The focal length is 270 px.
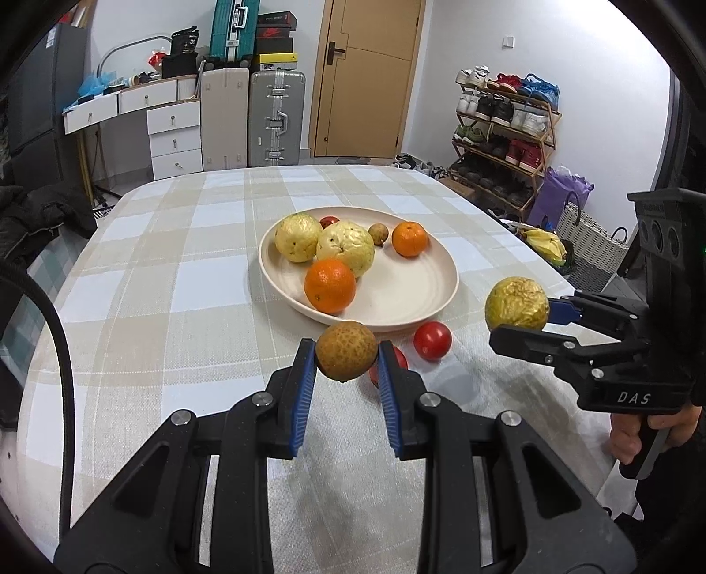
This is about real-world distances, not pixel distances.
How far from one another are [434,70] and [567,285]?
2.93m

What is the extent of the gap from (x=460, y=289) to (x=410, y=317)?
0.338 ft

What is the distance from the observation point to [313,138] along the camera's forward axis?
2.56m

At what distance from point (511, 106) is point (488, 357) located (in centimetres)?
193.2

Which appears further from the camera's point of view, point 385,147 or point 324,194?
point 385,147

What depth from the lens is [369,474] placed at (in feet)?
0.50

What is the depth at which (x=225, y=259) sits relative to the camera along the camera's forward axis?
0.32 metres

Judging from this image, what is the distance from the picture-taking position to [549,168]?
123.5 cm

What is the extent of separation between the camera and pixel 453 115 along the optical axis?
2.17 meters

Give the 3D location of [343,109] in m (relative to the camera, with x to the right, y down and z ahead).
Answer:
(-0.028, -1.752, 2.460)

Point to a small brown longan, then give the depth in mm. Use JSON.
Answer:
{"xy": [347, 356], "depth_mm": 108}

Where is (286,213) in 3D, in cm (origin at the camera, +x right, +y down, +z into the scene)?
(-9.9, -10.5, 43.4)

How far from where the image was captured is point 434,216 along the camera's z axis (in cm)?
50.7

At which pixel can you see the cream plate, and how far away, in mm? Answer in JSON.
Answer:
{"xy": [411, 292], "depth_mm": 308}

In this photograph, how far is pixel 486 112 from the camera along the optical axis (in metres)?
1.48

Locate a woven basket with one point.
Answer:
(587,247)

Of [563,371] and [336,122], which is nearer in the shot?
[563,371]

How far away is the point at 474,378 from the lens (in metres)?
0.23

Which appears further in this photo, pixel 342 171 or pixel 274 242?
pixel 342 171

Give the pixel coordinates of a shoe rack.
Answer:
[508, 133]

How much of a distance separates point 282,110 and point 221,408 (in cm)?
213.7
